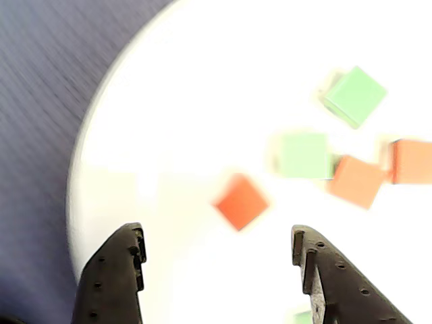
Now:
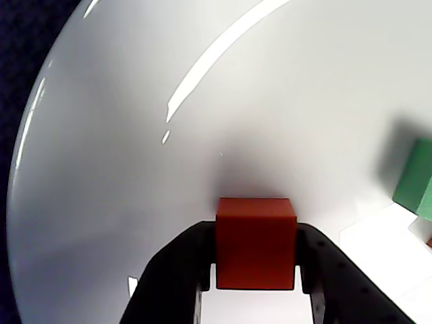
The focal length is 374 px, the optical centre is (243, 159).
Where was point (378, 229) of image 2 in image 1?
[287, 202]
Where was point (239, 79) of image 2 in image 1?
[178, 145]
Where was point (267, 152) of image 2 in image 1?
[205, 179]
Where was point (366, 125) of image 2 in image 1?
[255, 145]
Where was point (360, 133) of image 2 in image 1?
[253, 151]
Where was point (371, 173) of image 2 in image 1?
[268, 171]
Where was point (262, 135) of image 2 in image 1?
[200, 170]
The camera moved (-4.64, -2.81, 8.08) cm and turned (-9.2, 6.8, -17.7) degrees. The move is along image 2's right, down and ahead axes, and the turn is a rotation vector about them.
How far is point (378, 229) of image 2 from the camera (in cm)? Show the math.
In image 1: (287, 202)
Lens distortion: too large to triangulate
Depth ≈ 11.1 cm
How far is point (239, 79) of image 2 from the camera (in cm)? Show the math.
In image 1: (178, 145)
Lens distortion: small
Without the rotation = (178, 145) rotated by (9.2, -6.8, 17.7) degrees = (147, 56)
Disparity in x = 147 - 239 = -92 px
Pixels from centre = 147 - 243 = -96 px
Depth = (focal length * move right - pixels from centre * move ahead) / disparity = (374 * (-4.64) - (-96) * 8.08) / (-92) = (-1735.36 - (-775.68)) / (-92) = -959.68 / (-92) = 10.4 cm
